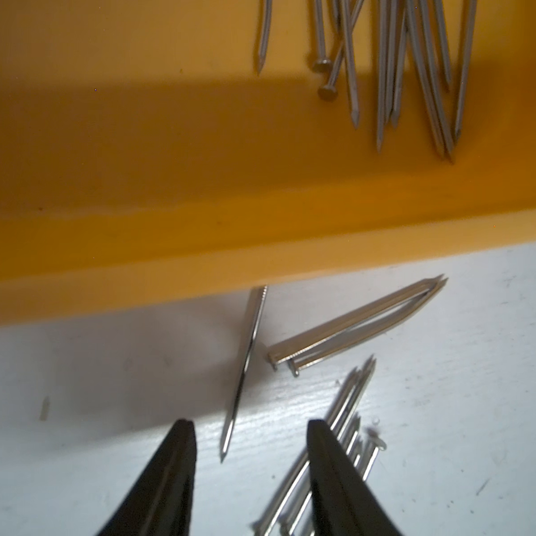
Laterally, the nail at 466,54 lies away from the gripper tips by 8.0 cm to the right.
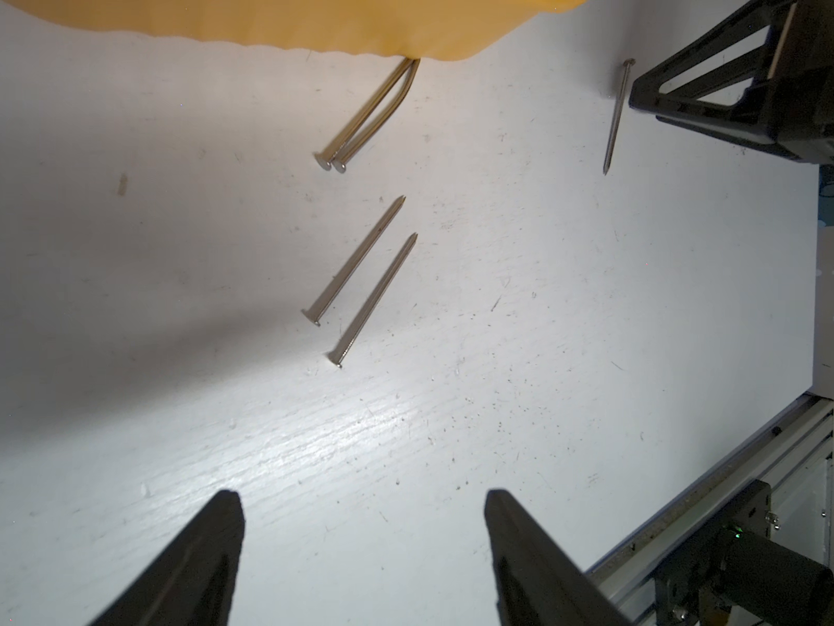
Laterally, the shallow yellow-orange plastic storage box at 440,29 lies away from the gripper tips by 3.0 cm to the right.
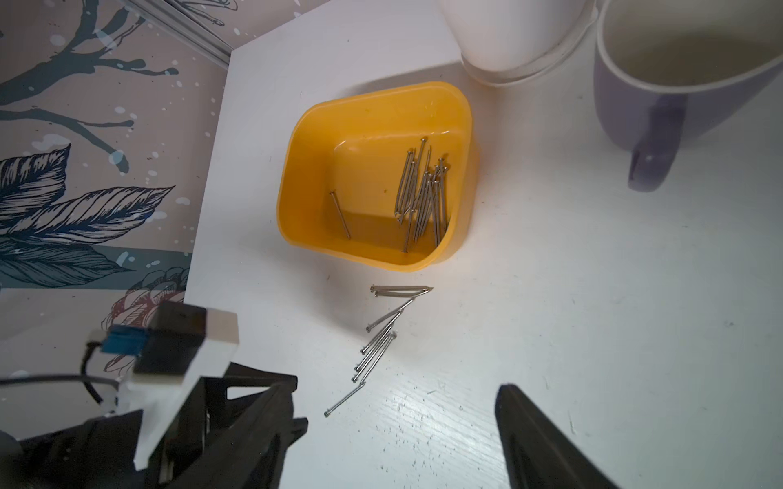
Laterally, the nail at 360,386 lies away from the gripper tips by 4.0 cm to the left.
